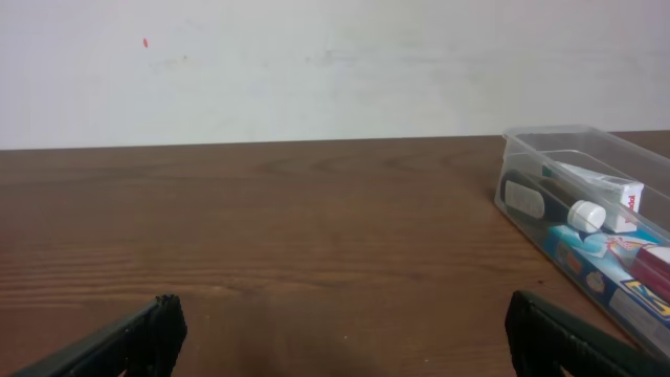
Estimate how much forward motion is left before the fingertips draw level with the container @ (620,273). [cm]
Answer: About 16.3 cm
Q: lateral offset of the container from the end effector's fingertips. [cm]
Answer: Right: 24.9 cm
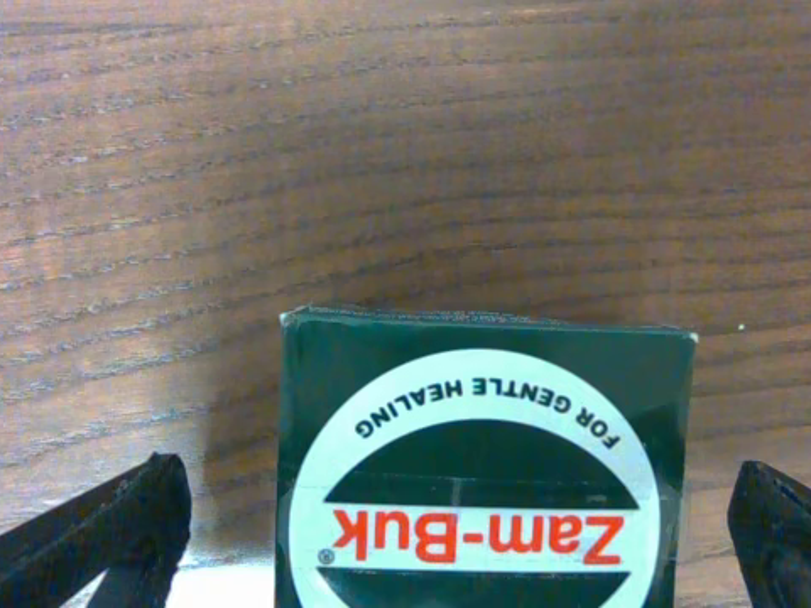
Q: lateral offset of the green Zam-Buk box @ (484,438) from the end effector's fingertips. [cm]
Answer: Right: 0.4 cm
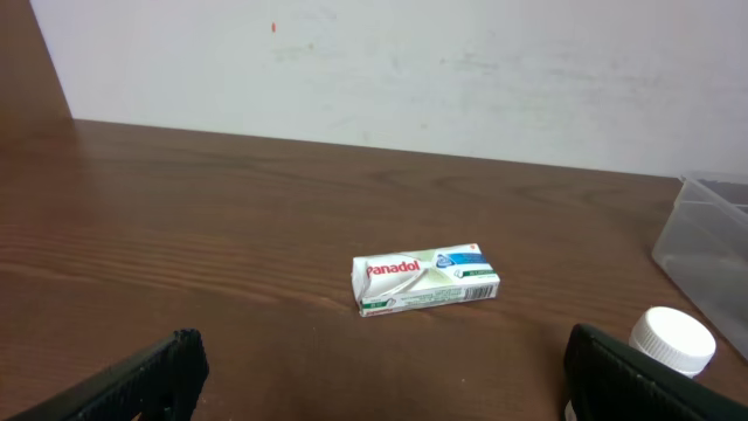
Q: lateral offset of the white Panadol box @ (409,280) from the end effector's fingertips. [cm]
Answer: Right: 2.7 cm
